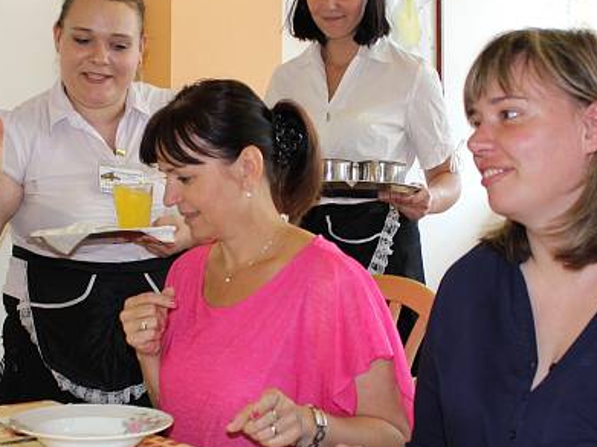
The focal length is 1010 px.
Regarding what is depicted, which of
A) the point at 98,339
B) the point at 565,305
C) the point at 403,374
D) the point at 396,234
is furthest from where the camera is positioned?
the point at 396,234

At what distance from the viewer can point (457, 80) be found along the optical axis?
15.7ft

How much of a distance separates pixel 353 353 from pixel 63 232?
2.08 ft

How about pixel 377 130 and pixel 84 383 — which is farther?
pixel 377 130

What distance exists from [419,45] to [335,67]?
5.54ft

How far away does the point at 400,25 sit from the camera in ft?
14.6

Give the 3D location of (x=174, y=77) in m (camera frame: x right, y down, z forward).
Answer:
(-0.41, -0.48, 3.31)

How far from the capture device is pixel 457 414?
4.69 ft

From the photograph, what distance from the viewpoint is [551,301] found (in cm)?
143

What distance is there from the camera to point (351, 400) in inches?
66.0

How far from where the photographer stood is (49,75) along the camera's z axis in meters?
3.19

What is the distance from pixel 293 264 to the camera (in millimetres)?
1812

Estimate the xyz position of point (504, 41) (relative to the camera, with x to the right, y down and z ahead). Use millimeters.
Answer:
(290, -256, 1451)

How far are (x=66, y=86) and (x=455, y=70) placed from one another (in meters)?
2.79

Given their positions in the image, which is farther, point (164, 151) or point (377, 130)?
point (377, 130)

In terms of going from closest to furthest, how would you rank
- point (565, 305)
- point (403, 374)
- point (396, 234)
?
point (565, 305) < point (403, 374) < point (396, 234)

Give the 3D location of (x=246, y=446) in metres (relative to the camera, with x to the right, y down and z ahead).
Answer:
(-0.09, 0.39, 1.77)

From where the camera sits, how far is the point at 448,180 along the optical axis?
291 cm

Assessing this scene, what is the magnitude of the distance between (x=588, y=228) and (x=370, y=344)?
18.0 inches

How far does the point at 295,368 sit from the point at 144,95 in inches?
37.3

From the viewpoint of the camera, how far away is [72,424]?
1.61m

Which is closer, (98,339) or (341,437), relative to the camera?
(341,437)

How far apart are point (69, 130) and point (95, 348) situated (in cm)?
51
